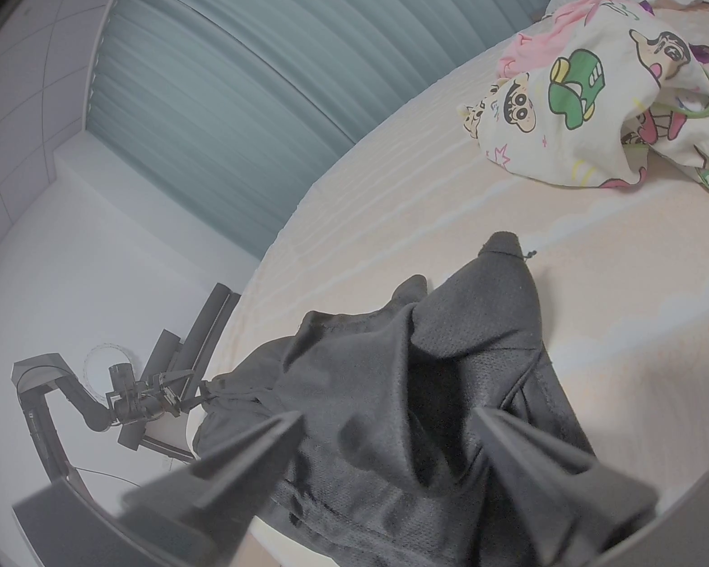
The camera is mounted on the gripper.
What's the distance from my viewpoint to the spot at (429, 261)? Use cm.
Roughly 19.3 cm
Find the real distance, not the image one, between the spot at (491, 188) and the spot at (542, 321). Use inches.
Roughly 5.5 in
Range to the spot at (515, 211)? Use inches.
Roughly 5.9 in
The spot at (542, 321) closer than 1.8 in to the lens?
No
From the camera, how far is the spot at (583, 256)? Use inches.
Roughly 3.7 in
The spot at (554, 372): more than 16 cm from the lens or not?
No
